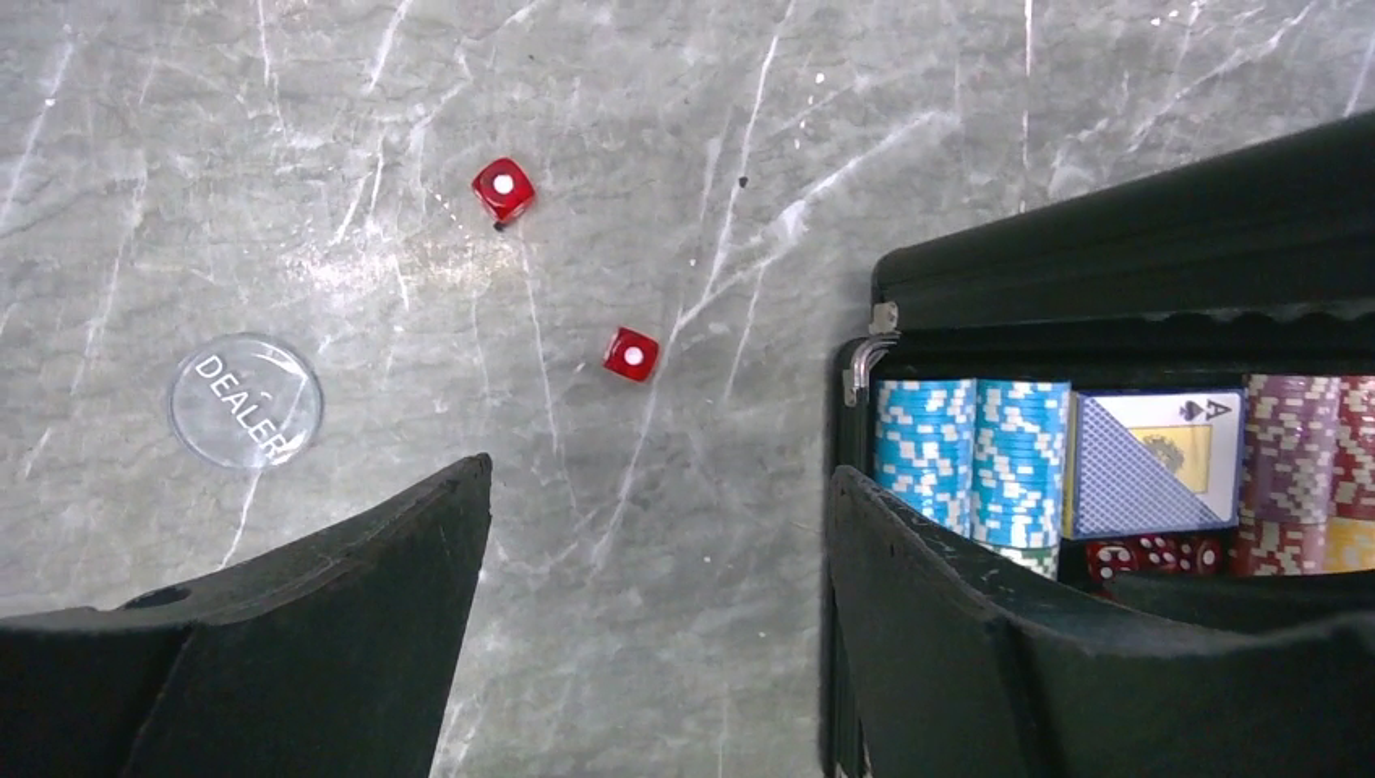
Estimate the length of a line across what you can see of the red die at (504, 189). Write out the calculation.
Actual span ≈ 2.0 cm
Opposite edges: (486, 166), (521, 211)
Apparent span = √((521 − 486)² + (211 − 166)²) = 57 px
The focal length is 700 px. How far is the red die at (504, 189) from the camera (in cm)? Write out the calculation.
Distance = focal length × actual span ÷ apparent span = 700 × 2.0 ÷ 57 = 24.6 cm
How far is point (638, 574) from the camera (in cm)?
29.5
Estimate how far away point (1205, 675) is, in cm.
4.4
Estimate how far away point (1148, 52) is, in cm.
32.7
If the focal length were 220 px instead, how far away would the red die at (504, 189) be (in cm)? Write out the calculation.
Distance = focal length × actual span ÷ apparent span = 220 × 2.0 ÷ 57 = 7.7 cm
